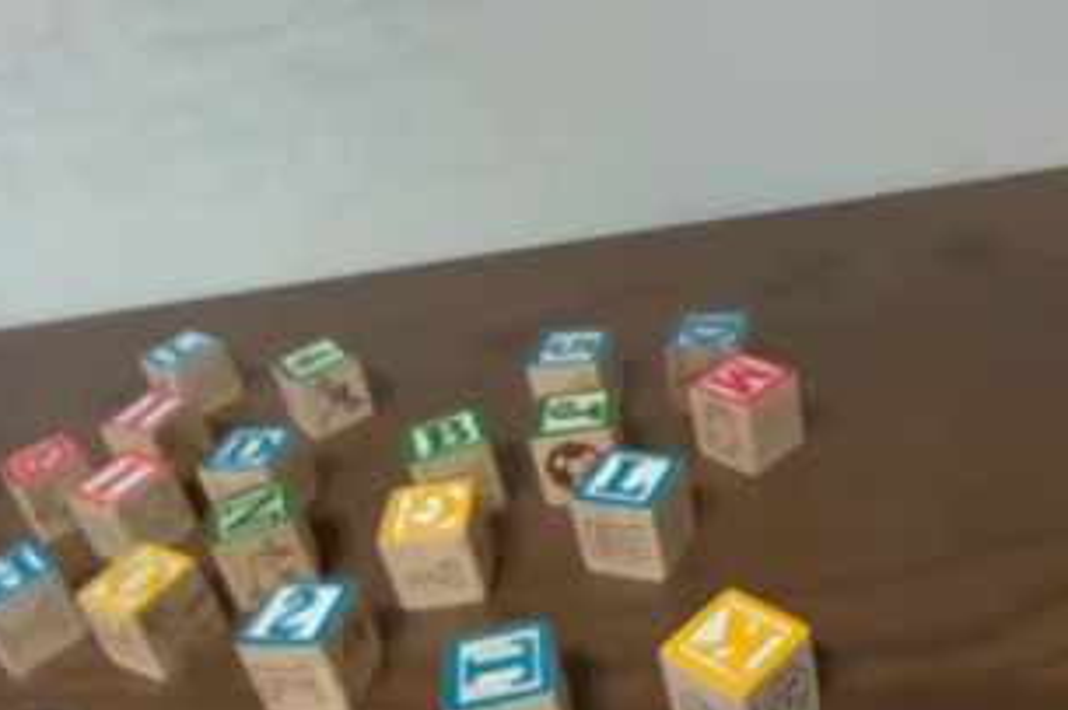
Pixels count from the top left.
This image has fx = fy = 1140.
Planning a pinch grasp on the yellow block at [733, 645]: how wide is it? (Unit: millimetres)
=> 29 mm
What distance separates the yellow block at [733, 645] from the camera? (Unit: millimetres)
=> 298 mm
